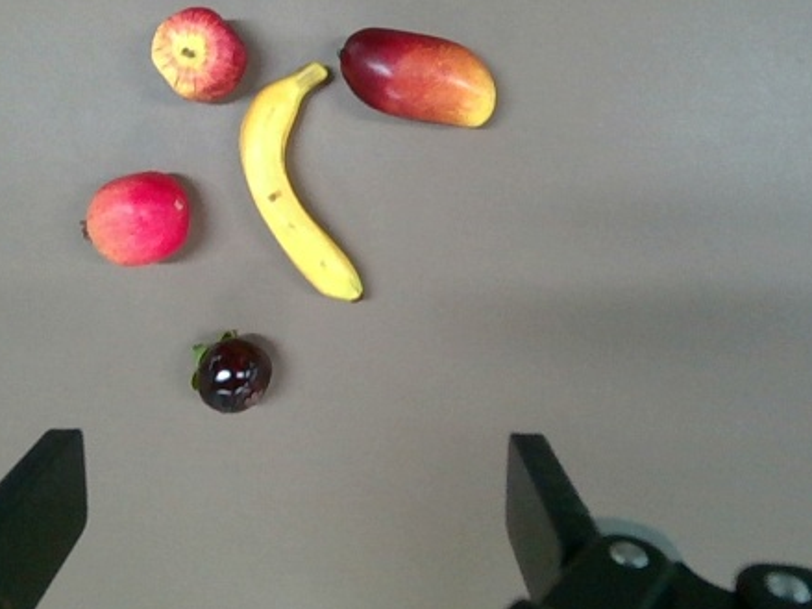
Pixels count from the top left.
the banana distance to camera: 22.2 inches
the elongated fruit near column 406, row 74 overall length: 4.6 inches
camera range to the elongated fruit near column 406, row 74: 20.6 inches
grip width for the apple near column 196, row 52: 2.8 inches
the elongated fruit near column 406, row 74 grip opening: 2.5 inches
